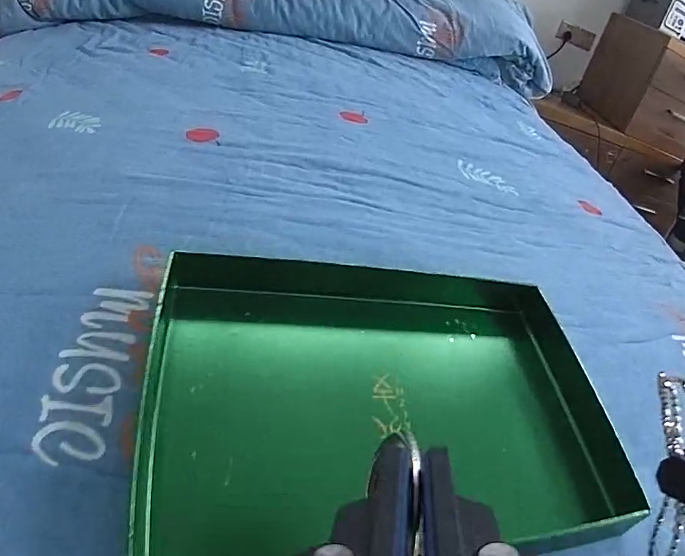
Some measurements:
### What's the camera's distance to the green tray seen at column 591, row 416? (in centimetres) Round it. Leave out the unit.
31

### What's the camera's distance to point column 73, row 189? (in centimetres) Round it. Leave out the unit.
44

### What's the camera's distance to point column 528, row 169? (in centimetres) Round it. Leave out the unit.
74

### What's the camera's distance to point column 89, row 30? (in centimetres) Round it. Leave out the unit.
94

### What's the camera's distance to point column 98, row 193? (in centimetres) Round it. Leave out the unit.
44

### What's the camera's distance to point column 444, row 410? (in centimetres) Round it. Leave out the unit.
32

